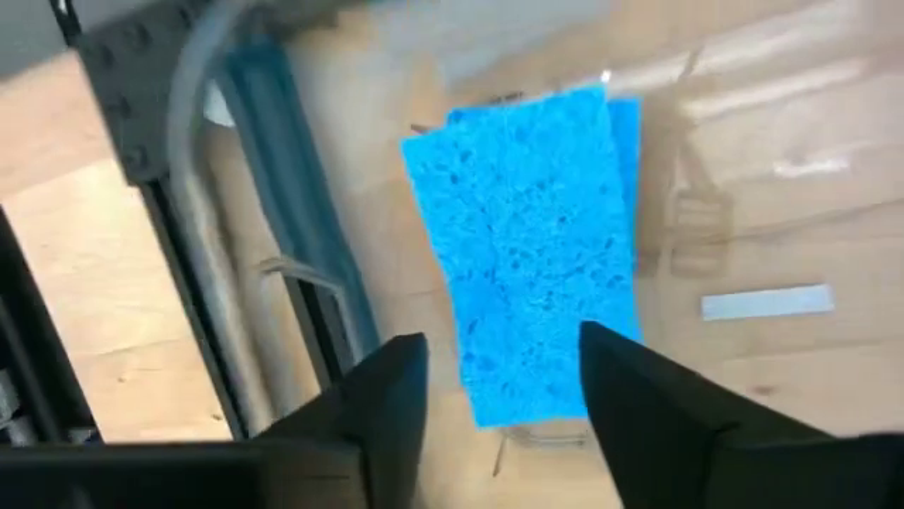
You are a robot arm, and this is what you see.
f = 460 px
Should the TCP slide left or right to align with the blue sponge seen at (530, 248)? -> right
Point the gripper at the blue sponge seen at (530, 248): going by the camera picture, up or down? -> up
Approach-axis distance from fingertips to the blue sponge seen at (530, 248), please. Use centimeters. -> 3.8 centimetres
